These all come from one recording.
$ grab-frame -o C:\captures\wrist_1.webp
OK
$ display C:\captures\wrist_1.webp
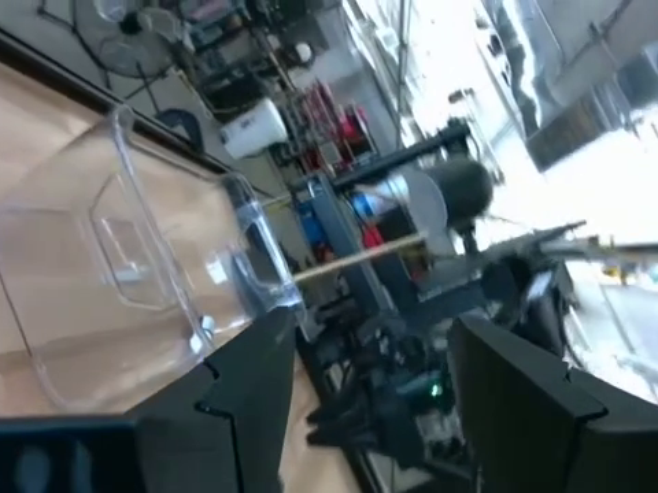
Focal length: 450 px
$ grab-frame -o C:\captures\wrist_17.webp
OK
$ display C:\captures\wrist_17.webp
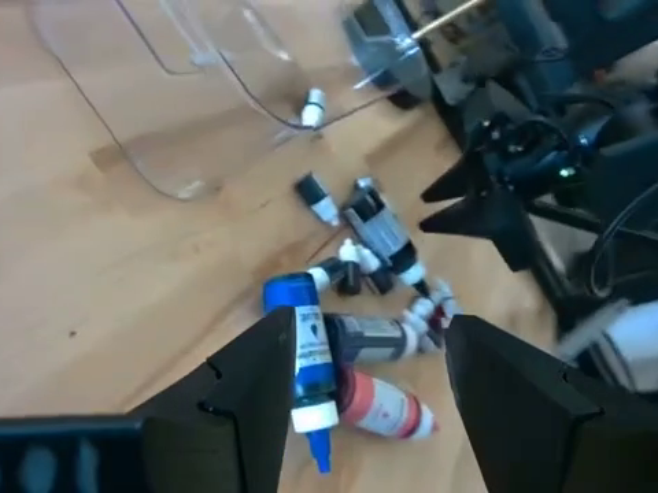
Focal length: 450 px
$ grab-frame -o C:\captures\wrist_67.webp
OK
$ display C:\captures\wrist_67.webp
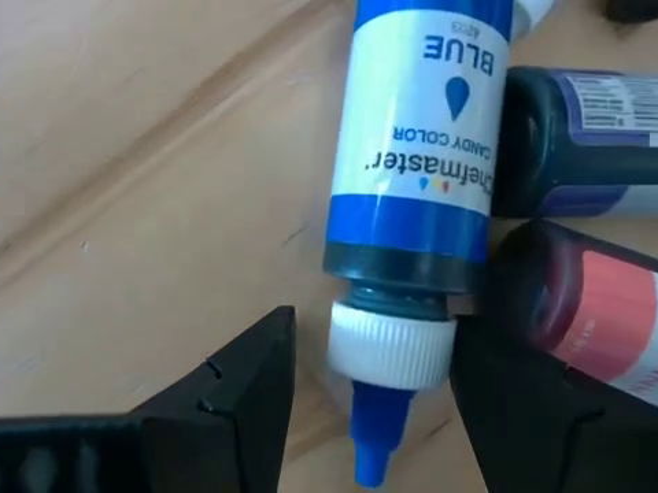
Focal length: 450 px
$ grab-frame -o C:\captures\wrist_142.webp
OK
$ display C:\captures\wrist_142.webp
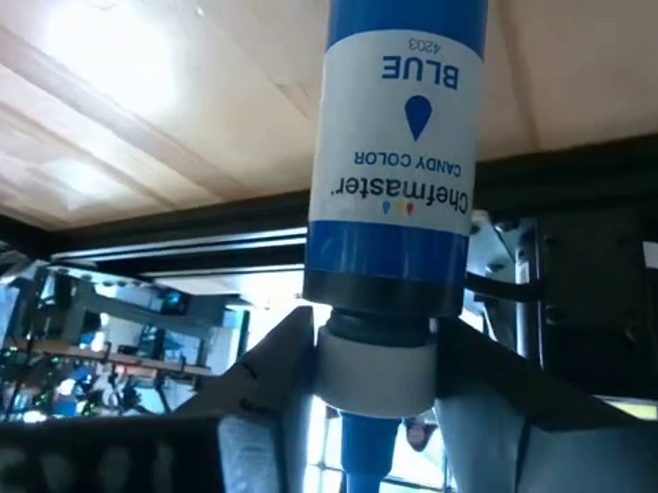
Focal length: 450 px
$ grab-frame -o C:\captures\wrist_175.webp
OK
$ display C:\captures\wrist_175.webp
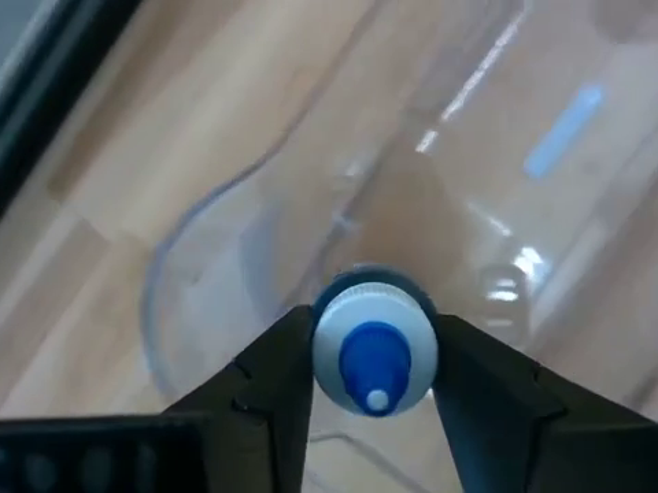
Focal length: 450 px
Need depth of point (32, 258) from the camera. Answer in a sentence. The z-distance from the camera to point (32, 258) is 0.22 m.
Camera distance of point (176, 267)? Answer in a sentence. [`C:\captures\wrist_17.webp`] Point (176, 267) sits 0.22 m from the camera.
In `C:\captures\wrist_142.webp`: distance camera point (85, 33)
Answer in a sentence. From where the picture was taken, point (85, 33) is about 0.14 m away.
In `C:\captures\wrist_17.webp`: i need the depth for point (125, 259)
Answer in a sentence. The range from the camera to point (125, 259) is 0.21 m.
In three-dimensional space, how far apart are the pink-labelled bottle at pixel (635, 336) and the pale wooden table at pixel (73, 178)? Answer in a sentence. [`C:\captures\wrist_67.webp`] The pale wooden table at pixel (73, 178) lies at a distance from the pink-labelled bottle at pixel (635, 336) of about 0.13 m.
